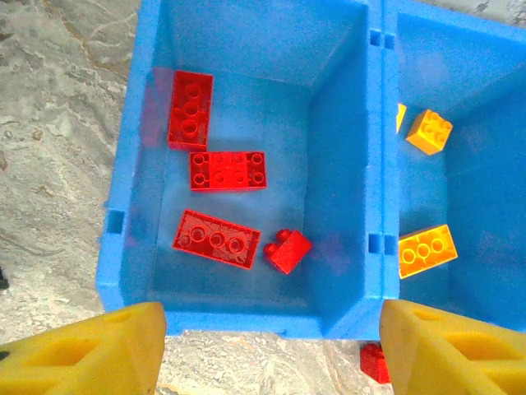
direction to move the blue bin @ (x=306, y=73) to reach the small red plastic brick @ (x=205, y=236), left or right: left
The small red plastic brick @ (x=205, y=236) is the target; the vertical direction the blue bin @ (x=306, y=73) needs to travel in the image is down.
